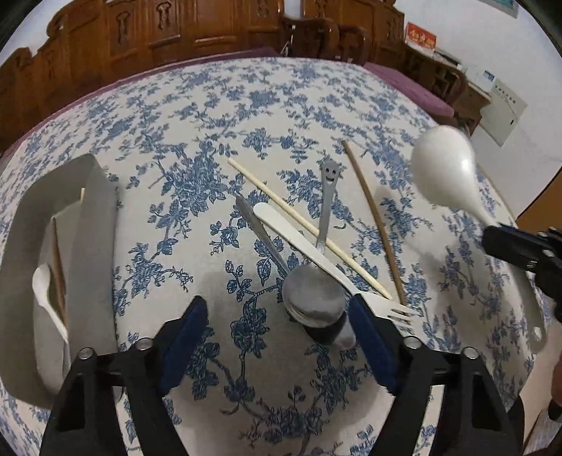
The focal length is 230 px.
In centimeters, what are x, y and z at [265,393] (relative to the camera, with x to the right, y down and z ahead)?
(-0.9, 10.1, 11.1)

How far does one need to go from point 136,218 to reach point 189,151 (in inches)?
3.77

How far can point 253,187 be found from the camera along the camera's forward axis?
20.0cm

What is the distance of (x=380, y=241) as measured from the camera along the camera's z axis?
0.180 m

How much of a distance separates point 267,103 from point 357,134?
13.6cm

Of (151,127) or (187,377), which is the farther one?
(151,127)

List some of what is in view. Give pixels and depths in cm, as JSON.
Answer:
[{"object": "white fork", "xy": [315, 254], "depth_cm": 16.5}, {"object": "brown chopstick", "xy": [379, 224], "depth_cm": 18.8}, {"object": "metal spoon", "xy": [313, 294], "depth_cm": 13.5}, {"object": "smiley-handled utensil", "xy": [328, 195], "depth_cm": 20.2}, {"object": "pale chopstick", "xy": [304, 224], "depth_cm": 18.0}, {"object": "steel tray", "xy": [92, 217], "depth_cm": 12.6}]

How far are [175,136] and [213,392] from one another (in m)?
0.267

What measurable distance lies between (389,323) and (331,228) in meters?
0.107

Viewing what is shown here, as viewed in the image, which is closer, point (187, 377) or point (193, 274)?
point (187, 377)

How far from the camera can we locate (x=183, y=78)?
361 millimetres

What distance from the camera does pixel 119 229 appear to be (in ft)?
0.537

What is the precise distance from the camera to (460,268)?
0.172m

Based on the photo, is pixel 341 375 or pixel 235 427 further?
pixel 341 375

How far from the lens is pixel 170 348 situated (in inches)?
2.66

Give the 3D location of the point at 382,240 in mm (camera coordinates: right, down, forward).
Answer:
(88, 10, 180)

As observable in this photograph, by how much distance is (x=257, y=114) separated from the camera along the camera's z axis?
275 mm

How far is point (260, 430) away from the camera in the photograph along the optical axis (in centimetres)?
9.6
